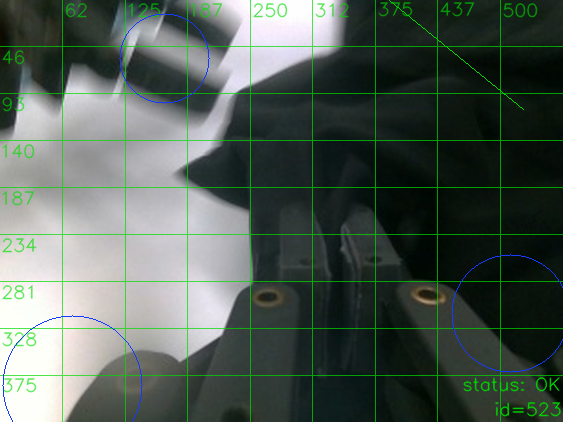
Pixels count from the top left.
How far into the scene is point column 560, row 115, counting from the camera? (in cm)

Depth: 19.6 cm.

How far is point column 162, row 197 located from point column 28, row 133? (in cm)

I get 14.1 cm.

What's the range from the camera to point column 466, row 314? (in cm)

The camera is 6.4 cm from point column 466, row 314.

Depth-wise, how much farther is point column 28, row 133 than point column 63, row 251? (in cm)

Around 6.9 cm deeper.

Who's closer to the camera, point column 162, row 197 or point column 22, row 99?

It's point column 162, row 197.

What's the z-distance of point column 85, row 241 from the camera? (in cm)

Depth: 23.1 cm.

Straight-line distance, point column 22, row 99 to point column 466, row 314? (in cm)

Roughly 36.9 cm in a straight line.

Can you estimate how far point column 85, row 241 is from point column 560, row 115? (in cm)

Looks like 26.3 cm.

